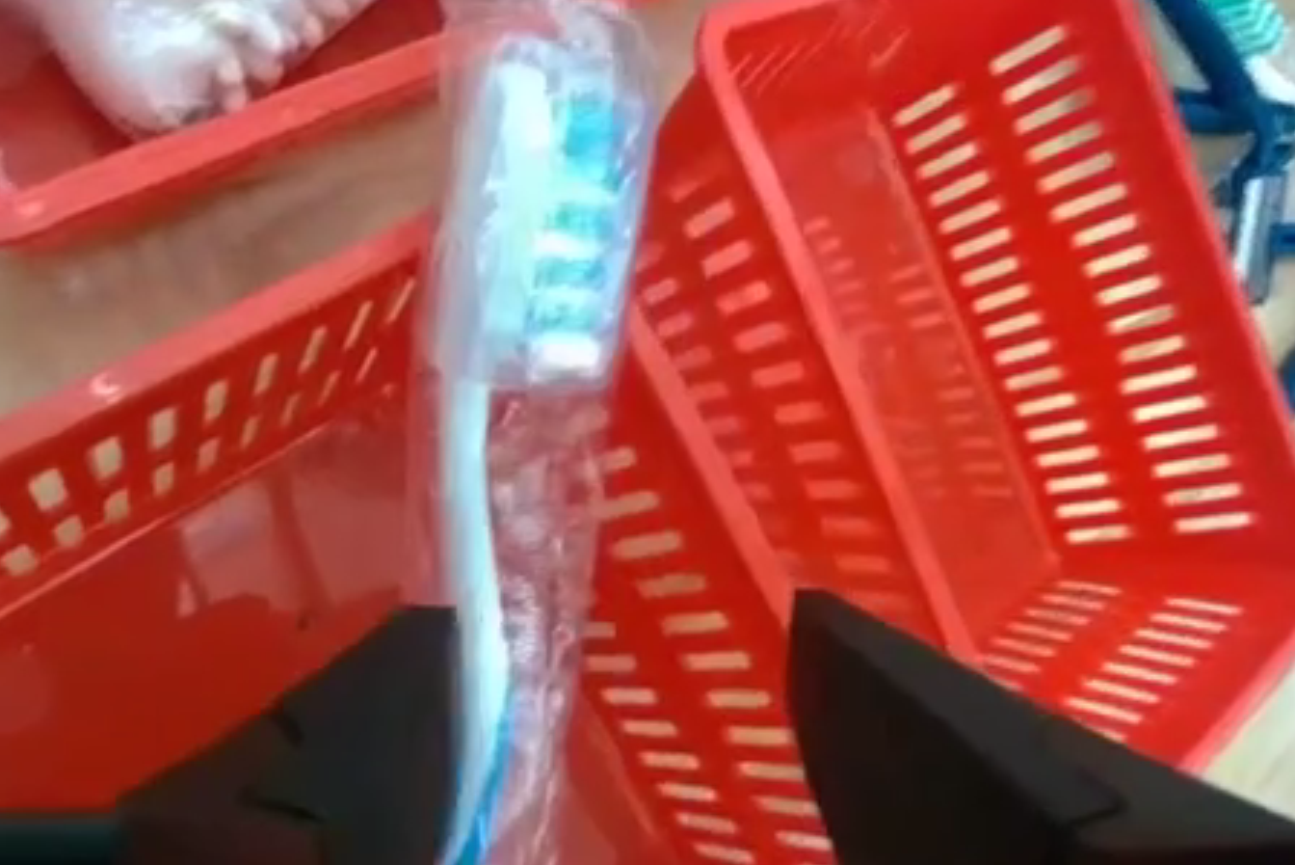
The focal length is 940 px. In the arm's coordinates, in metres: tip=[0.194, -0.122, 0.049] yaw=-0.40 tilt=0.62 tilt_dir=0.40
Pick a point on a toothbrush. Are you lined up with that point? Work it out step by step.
Toothbrush: pixel (1241, 4)
Where the gripper would land if lowered vertically: (424, 589)
Error right in the image ≈ 0.271 m
Error up in the image ≈ 0.179 m
Image right, in the arm's axes = (cos(yaw), sin(yaw)) = (cos(-0.40), sin(-0.40)) = (0.921, -0.389)
Image up, in the arm's axes = (-sin(yaw), cos(yaw)) = (0.389, 0.921)
Move = error right * image right + error up * image up = 0.271 * (0.921, -0.389) + 0.179 * (0.389, 0.921) = (0.319, 0.059) m
New position = tip + move = (0.194, -0.122) + (0.319, 0.059) = (0.513, -0.063) m
Distance to move = sqrt(0.319^2 + 0.059^2) = 0.324 m
Lined up (within 0.02 m)? 0.324 >= 0.02, so no
